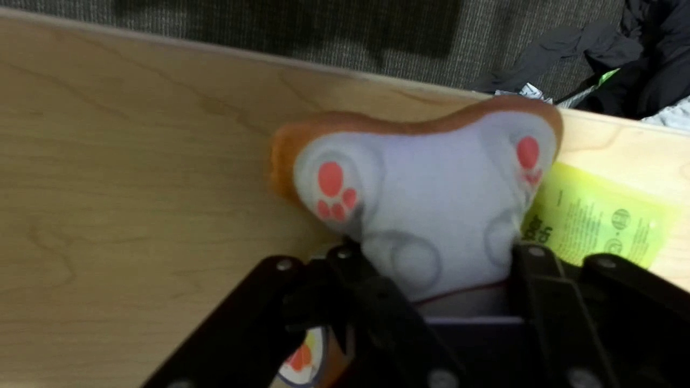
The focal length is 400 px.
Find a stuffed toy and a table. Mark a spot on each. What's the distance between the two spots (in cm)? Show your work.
Stuffed toy: at (431, 182), depth ≈ 12.8 cm
Table: at (134, 188), depth ≈ 14.6 cm
Difference across the image ≈ 10.6 cm
Depth difference = 14.6 - 12.8 = 1.8 cm
Straight-line distance = √(difference across the image² + depth difference²) = √(10.6² + 1.8²) = 10.8 cm
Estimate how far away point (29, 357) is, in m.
0.161
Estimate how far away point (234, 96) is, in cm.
14.3
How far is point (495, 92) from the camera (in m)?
1.006
